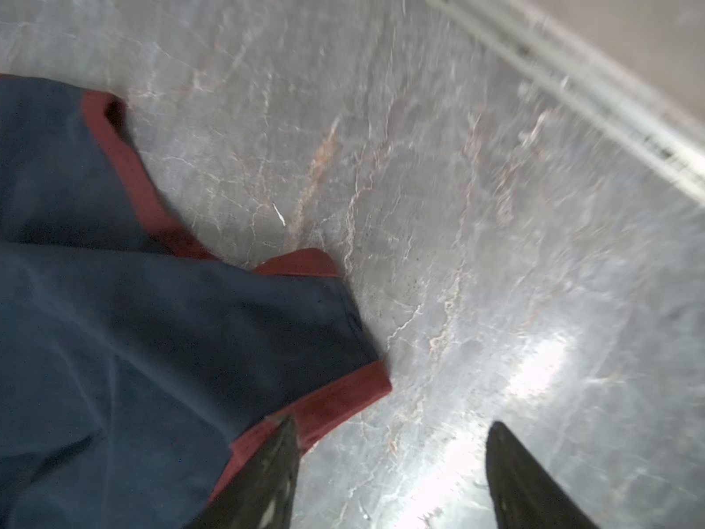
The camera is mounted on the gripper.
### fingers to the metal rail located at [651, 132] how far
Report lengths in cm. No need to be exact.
approx 20 cm

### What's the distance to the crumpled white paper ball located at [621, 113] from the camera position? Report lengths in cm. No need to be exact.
No crumpled white paper ball in view, so I can't say.

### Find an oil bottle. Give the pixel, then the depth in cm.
I can't find the oil bottle in this picture.

